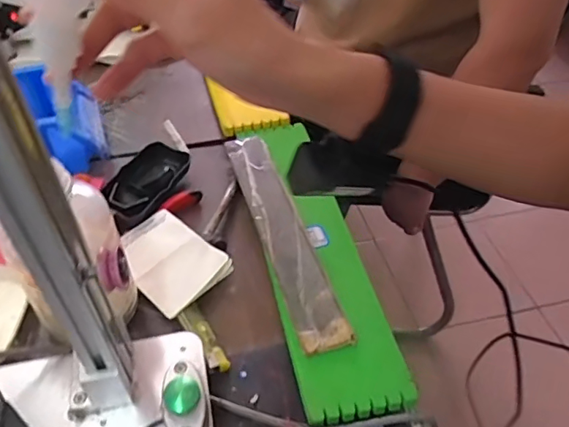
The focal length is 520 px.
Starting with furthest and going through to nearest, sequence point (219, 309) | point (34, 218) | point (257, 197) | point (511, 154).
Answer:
point (257, 197) > point (219, 309) > point (511, 154) > point (34, 218)

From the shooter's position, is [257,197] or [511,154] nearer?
[511,154]

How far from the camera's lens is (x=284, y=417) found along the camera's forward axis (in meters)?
0.370

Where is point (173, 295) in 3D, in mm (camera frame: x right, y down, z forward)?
(-94, 69, 439)

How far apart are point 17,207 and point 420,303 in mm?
1079

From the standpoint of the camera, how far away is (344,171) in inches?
12.94

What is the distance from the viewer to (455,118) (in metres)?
0.323

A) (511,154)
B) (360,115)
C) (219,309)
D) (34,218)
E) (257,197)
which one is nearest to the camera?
(34,218)

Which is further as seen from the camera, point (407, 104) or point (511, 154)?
point (511, 154)

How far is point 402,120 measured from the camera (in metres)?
0.312

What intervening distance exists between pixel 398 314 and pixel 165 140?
2.590 feet

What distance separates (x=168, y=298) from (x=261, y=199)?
137 mm

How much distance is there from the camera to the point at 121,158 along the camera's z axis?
1.927 feet

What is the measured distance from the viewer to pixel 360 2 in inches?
29.77

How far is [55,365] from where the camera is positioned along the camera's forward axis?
378 mm

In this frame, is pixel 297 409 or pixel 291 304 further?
pixel 291 304

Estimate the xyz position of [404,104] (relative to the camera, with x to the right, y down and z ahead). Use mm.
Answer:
(70, -63, 303)

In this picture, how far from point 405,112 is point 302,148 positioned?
0.228ft

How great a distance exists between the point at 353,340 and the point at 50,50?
0.285 meters

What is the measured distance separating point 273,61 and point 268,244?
232 mm

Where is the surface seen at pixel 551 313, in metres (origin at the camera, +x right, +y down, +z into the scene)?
(0.645, 0.242, 1.258)

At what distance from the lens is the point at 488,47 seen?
0.637 metres

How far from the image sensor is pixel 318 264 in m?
0.459
